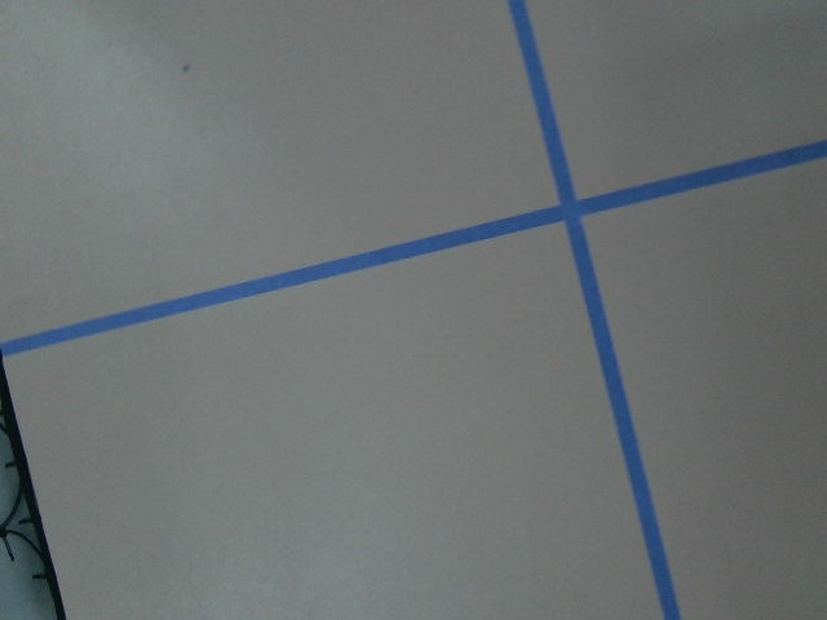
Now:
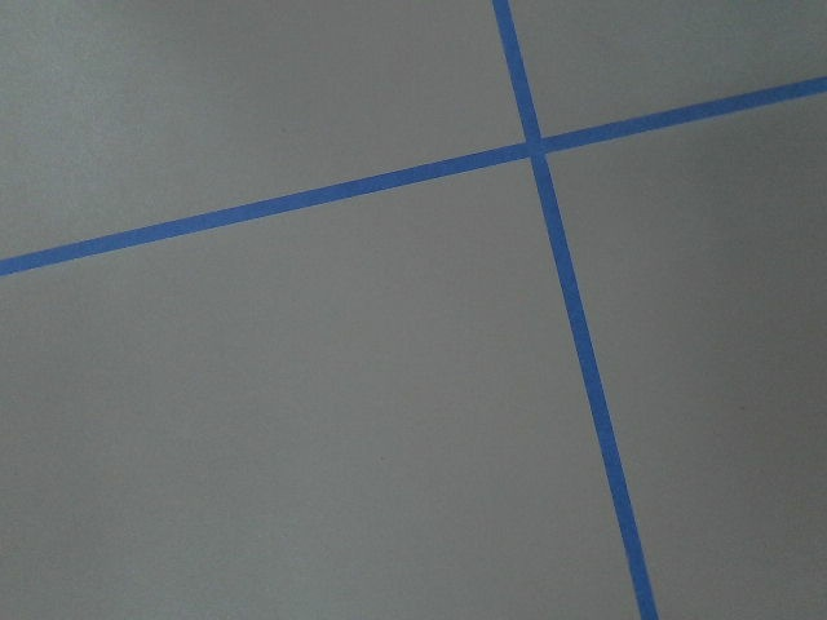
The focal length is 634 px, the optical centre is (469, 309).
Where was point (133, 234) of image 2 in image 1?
[188, 300]
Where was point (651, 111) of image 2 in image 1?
[690, 170]
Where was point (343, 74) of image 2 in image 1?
[378, 139]
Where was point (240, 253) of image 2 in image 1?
[287, 318]
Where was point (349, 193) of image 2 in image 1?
[387, 258]
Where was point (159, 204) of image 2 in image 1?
[210, 271]
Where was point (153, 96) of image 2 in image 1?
[199, 166]
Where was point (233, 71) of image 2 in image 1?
[273, 139]
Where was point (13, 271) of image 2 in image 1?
[83, 335]
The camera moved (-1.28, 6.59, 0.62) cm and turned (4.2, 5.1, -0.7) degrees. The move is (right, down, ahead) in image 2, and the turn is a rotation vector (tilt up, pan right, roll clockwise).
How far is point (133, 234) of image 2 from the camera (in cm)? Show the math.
In image 1: (188, 300)
Lens distortion: small
Without the rotation = (188, 300) rotated by (-4.2, -5.1, 0.7) degrees = (117, 343)
Shift in y = 343 − 234 = 109 px
Pixels from centre = 343 − 309 = 34 px
Depth = (focal length × move down − pixels from centre × move ahead) ÷ shift = (634 × 6.59 − 34 × 0.62) ÷ 109 = (4178.06 − 21.08) ÷ 109 = 4156.98 ÷ 109 = 38.1 cm
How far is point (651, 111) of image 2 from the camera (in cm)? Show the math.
In image 1: (690, 170)
Lens distortion: small
Without the rotation = (690, 170) rotated by (-4.2, -5.1, 0.7) degrees = (627, 223)
Shift in y = 223 − 111 = 112 px
Pixels from centre = 223 − 309 = -86 px
Depth = (focal length × move down − pixels from centre × move ahead) ÷ shift = (634 × 6.59 − (-86) × 0.62) ÷ 112 = (4178.06 − (-53.32)) ÷ 112 = 4231.38 ÷ 112 = 37.8 cm
